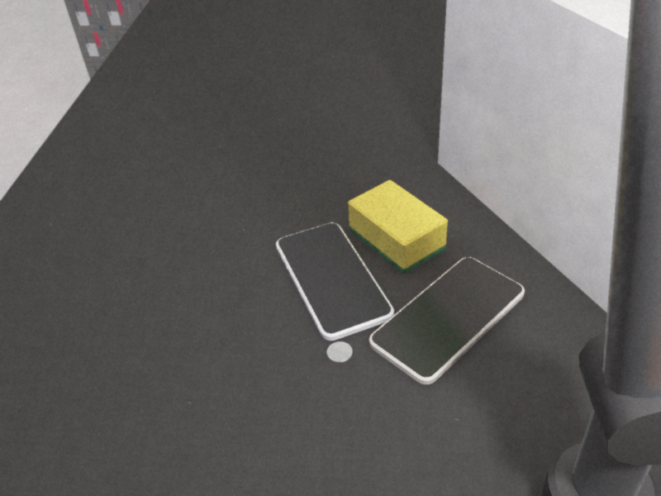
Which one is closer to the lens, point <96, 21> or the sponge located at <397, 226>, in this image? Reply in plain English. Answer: For point <96, 21> versus the sponge located at <397, 226>, closer to the camera is the sponge located at <397, 226>.
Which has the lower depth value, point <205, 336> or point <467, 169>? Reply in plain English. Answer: For point <205, 336> versus point <467, 169>, closer to the camera is point <205, 336>.
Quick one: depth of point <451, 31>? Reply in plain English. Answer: The distance from the camera to point <451, 31> is 66.4 cm.
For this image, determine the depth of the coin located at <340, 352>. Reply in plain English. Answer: The estimated depth of the coin located at <340, 352> from the camera is 58.5 cm.
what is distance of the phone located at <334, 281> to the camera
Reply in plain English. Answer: The z-distance from the camera to the phone located at <334, 281> is 64.0 cm.
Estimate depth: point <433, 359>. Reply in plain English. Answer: Point <433, 359> lies at roughly 56.6 cm from the camera.
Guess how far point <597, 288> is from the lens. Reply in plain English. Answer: The depth at point <597, 288> is 60.2 cm.
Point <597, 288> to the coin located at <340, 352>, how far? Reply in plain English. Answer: The real-world distance between point <597, 288> and the coin located at <340, 352> is approximately 23.4 cm.
